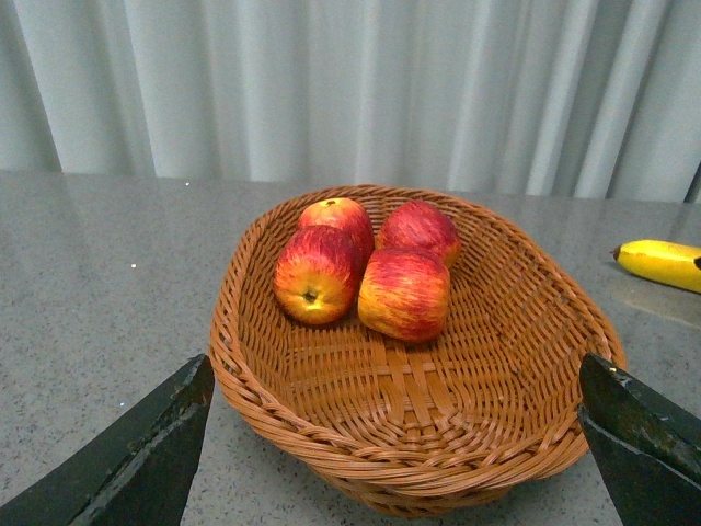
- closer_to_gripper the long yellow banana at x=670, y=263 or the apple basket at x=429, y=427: the apple basket
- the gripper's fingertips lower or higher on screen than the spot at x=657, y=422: higher
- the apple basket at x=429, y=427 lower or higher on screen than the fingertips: lower
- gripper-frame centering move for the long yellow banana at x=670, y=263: right 305 mm; down 137 mm
